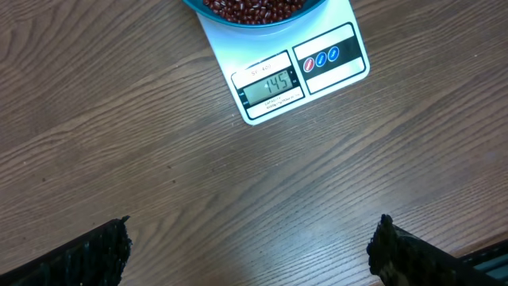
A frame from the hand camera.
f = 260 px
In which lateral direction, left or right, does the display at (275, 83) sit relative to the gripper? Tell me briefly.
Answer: Right, judging by the image.
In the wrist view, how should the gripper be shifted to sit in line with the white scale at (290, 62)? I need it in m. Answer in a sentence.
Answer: Slide 0.039 m right and 0.028 m up.
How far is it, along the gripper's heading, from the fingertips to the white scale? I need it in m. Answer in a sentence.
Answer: I'd say 0.222 m.
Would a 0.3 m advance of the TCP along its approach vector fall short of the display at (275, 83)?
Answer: No.
